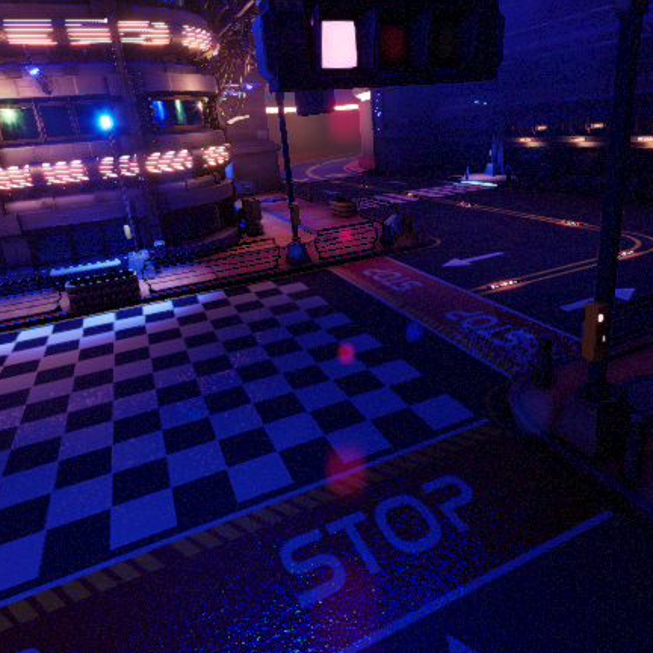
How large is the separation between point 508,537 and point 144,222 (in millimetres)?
18768

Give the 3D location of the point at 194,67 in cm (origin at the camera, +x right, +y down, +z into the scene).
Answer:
(-566, -1123, 2019)

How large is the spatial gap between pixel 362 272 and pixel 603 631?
14.0 metres

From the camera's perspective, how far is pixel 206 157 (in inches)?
797

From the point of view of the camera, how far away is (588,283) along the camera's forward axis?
15.0 meters

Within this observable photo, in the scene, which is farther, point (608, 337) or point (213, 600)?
point (608, 337)

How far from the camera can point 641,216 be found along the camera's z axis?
22490mm

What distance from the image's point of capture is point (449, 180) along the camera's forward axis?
4054cm

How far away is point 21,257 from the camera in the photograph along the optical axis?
19468mm

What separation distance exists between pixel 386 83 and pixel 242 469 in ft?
21.6

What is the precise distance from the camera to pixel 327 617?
599 cm

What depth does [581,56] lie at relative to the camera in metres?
30.3

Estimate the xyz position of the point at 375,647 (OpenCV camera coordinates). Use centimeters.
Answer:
(56, 348, 561)

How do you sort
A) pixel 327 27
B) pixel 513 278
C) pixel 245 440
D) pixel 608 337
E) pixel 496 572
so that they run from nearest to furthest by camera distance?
pixel 327 27 < pixel 496 572 < pixel 608 337 < pixel 245 440 < pixel 513 278

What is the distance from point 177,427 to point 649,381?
923cm

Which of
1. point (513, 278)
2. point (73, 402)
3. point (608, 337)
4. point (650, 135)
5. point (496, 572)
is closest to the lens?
point (496, 572)

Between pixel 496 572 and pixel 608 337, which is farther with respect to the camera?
pixel 608 337

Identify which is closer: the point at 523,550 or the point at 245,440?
the point at 523,550

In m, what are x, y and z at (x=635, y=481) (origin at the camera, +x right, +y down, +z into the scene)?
(4.46, 2.19, 6.98)

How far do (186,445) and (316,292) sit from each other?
330 inches

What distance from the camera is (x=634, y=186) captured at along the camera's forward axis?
26404 mm

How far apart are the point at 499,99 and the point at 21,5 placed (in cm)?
3371

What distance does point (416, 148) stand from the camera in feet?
154
